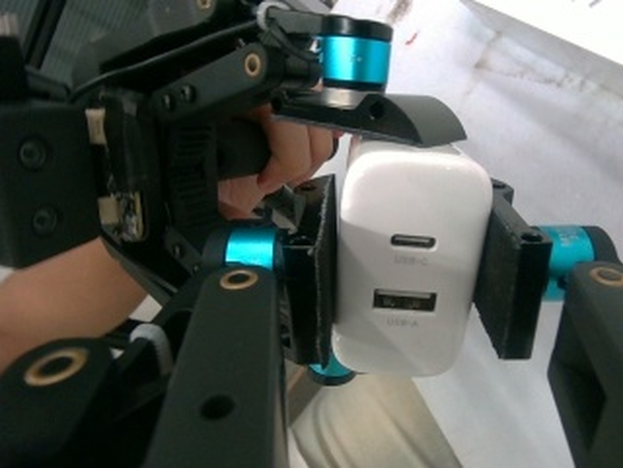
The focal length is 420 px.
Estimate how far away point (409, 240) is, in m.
0.080
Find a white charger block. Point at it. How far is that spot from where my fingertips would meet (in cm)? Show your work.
Where the fingertips would meet: at (398, 258), depth ≈ 11.2 cm
White charger block: at (415, 199), depth ≈ 7.9 cm
Forward = object depth - fingertip depth = 7.9 - 11.2 = -3.3 cm
Right of the fingertips ≈ 0.0 cm
Down from the fingertips ≈ -1.3 cm
Total distance = √(forward² + right² + down²) = √((-3.3)² + 0.0² + (-1.3)²) = 3.5 cm
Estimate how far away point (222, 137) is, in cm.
16.3
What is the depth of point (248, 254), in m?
0.078
